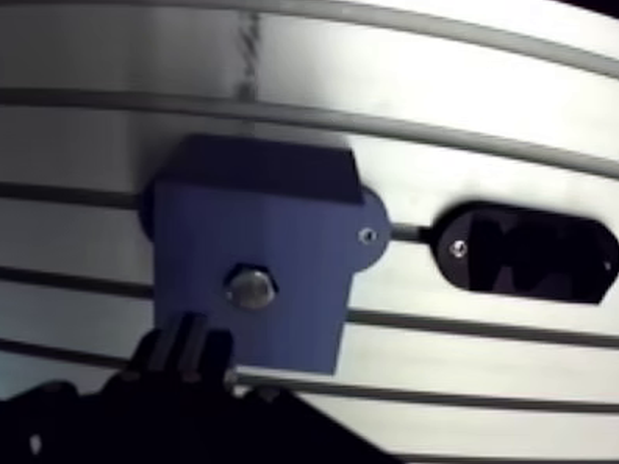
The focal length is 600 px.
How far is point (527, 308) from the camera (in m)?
0.308
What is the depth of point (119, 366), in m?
0.333
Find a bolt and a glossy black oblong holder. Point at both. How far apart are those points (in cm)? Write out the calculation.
Bolt: pixel (247, 286), depth: about 22.0 cm
Glossy black oblong holder: pixel (515, 252), depth: about 27.2 cm
Gap in the image plane: about 12.2 cm
Depth gap = 27.2 - 22.0 = 5.2 cm
Total distance = sqrt(gap in the image plane^2 + depth gap^2) = sqrt(12.2^2 + 5.2^2) = 13.3 cm
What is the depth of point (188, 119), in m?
0.264
